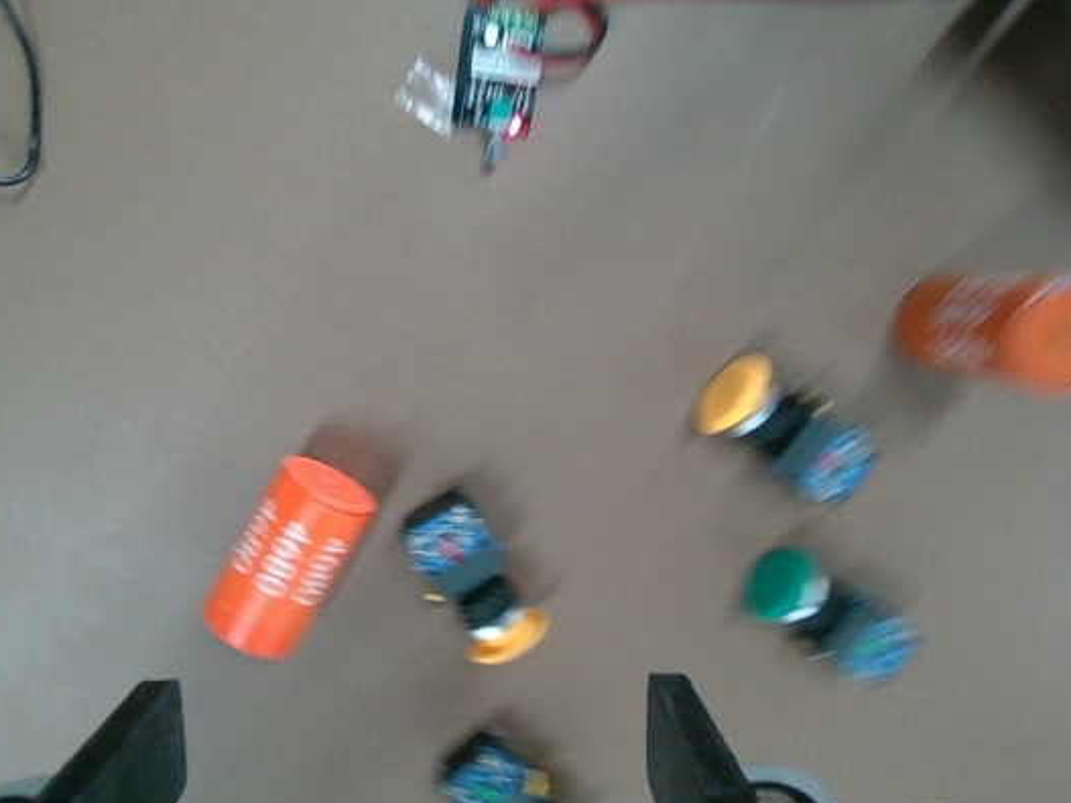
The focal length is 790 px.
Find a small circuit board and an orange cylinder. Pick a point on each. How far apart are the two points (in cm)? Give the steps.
Small circuit board: at (500, 43), depth ≈ 33.8 cm
Orange cylinder: at (293, 549), depth ≈ 33.4 cm
Difference across the image ≈ 23.4 cm
Depth difference = 33.8 − 33.4 = 0.4 cm
Distance = √(difference across the image² + depth difference²) = √(23.4² + 0.4²) = 23.4 cm
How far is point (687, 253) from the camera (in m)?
0.370
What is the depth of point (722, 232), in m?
0.370
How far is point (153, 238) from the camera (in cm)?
35.3
